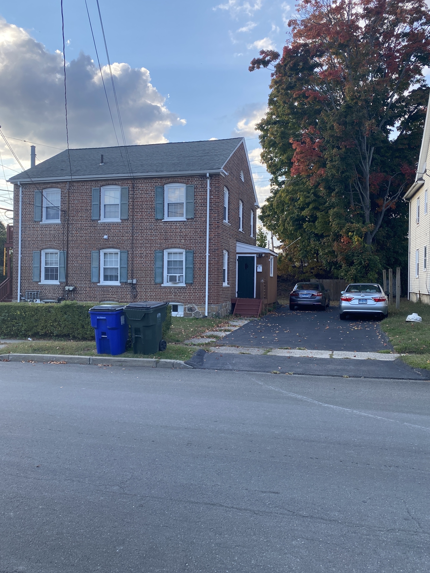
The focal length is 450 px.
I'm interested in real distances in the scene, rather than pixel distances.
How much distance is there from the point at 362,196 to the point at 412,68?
789 cm

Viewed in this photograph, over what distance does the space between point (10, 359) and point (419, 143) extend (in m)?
26.8

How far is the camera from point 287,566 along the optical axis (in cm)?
280

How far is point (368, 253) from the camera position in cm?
2565

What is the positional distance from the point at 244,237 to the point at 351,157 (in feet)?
28.1

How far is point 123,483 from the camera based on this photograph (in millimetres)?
3931

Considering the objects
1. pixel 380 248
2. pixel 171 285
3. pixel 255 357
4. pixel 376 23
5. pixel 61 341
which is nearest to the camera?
pixel 255 357

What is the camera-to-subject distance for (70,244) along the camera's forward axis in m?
20.7

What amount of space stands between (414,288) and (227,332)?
16.2 metres

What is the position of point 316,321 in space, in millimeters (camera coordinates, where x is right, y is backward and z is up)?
(4234, -18638, -1469)

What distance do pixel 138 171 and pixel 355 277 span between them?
13.8 m

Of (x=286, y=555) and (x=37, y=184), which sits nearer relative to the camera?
(x=286, y=555)

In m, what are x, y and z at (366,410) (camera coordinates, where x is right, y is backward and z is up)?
(2.15, -6.35, -1.76)

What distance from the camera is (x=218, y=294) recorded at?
19.1 meters

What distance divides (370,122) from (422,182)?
5.49 meters

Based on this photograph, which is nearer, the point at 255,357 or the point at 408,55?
the point at 255,357

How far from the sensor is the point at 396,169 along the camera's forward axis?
94.5ft

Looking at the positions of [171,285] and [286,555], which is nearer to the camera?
[286,555]

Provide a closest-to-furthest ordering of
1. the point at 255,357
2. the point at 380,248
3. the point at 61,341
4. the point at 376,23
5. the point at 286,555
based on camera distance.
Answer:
the point at 286,555 < the point at 255,357 < the point at 61,341 < the point at 376,23 < the point at 380,248

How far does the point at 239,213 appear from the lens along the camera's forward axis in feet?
77.3

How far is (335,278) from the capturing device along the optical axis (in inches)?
1378

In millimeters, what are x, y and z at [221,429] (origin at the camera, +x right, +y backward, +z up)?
(76, -5424, -1739)

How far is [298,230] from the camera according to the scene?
30976mm
